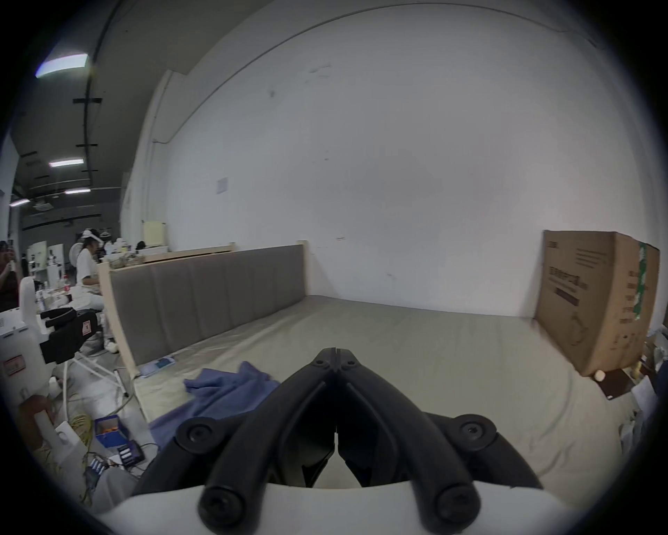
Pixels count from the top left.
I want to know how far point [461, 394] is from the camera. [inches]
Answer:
15.4 in
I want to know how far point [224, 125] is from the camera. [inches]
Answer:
65.6 in
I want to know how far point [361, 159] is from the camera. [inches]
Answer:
43.1 in
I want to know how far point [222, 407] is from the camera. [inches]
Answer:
13.8 in
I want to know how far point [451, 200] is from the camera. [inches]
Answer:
35.6 in
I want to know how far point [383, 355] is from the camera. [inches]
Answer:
24.7 in
